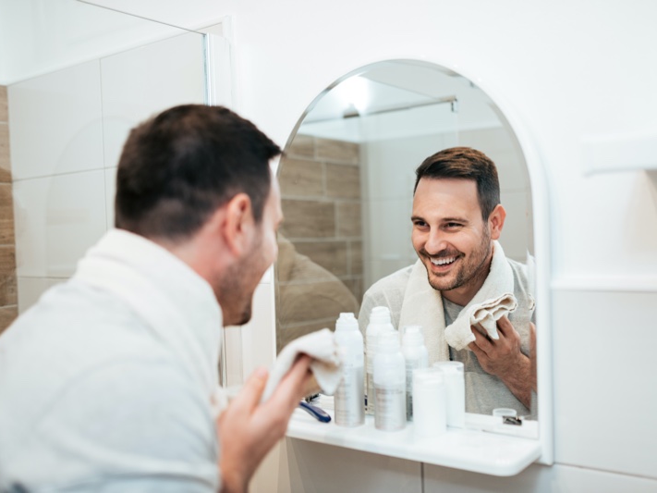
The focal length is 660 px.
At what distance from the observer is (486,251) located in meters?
1.19

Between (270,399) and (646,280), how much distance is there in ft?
1.98

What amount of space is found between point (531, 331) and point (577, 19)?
52cm

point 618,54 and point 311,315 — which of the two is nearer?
point 618,54

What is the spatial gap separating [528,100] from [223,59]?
703mm

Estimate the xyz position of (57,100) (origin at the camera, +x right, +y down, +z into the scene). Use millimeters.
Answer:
(-569, -307, 1390)

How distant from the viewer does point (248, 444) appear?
2.95 ft

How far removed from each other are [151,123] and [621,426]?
0.86 metres

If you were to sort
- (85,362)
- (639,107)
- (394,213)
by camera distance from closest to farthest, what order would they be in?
(85,362) → (639,107) → (394,213)

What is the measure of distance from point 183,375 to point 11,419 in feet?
0.61

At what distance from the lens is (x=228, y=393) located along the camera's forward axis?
57.5 inches

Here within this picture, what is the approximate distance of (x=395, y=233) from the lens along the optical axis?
4.36 ft

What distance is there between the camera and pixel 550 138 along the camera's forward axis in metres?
1.10

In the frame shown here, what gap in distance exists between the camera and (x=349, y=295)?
1388mm

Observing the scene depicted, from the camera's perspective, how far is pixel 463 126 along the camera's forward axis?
120 centimetres

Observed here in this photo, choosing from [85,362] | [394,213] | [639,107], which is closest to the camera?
[85,362]

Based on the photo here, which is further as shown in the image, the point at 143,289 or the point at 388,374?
the point at 388,374

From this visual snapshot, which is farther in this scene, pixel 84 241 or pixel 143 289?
pixel 84 241

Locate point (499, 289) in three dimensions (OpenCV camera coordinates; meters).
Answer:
(0.30, 0.08, 1.17)

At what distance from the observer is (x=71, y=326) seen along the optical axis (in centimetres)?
77

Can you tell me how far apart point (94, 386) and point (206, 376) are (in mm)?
192

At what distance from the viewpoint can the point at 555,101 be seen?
1097 mm

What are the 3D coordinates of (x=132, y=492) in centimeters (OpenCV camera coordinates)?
(-20, 25, 68)
